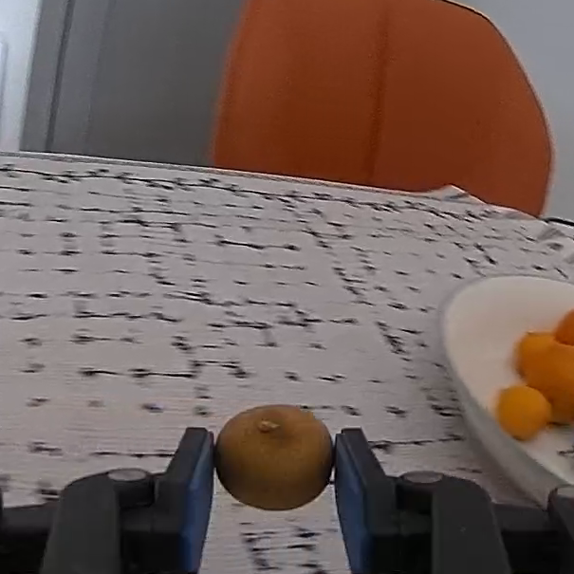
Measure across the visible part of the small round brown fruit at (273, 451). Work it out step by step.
Actual size: about 2.2 cm
Edges: (273, 405), (273, 511)
Apparent size = 511 - 405 = 106 px
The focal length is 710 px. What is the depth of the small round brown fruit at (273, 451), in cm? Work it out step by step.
Distance = focal length * actual size / apparent size = 710 * 2.2 / 106 = 14.7 cm
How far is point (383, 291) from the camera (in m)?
0.403
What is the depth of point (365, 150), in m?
0.851
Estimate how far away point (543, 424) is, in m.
0.298
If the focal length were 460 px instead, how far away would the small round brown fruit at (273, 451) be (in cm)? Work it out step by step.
Distance = focal length * actual size / apparent size = 460 * 2.2 / 106 = 9.5 cm
